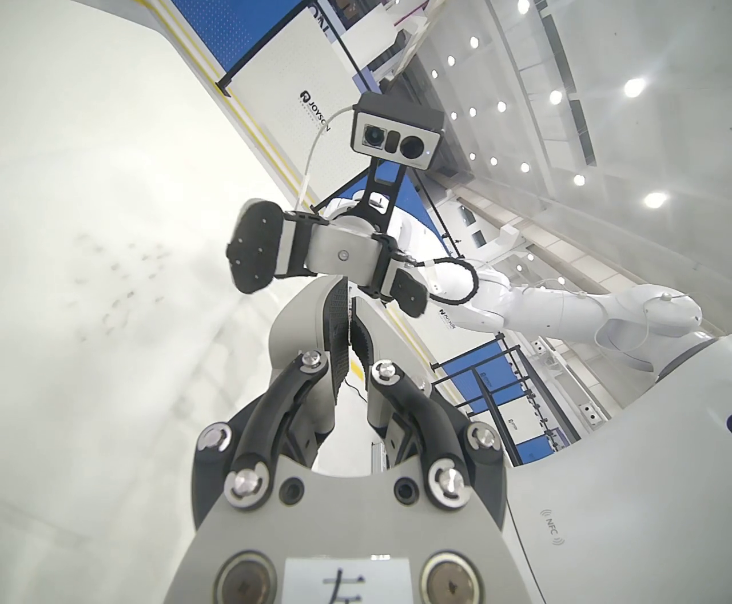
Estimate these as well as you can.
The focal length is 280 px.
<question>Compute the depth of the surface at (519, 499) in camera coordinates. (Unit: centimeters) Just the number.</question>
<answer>34.8</answer>
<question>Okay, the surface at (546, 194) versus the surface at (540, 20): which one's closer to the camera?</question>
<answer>surface at (540, 20)</answer>
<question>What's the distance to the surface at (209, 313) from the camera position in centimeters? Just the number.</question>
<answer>28.0</answer>
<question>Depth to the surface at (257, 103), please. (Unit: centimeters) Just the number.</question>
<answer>258.9</answer>
